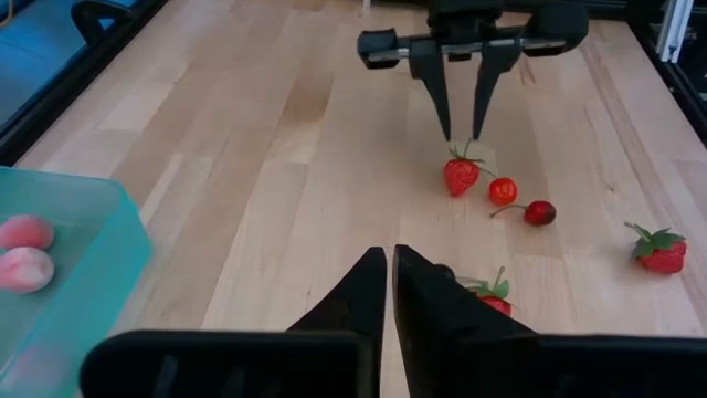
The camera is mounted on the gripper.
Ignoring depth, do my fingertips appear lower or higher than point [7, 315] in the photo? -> Higher
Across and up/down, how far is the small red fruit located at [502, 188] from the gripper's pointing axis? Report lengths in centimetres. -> 12.2 cm right, 4.3 cm down
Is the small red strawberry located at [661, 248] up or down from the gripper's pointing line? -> Down
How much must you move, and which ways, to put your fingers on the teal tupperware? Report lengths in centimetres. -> 18.6 cm left, 8.0 cm down, 7.5 cm forward
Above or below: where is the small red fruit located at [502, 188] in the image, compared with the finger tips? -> Above
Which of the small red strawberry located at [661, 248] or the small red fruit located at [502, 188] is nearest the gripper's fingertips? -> The small red fruit
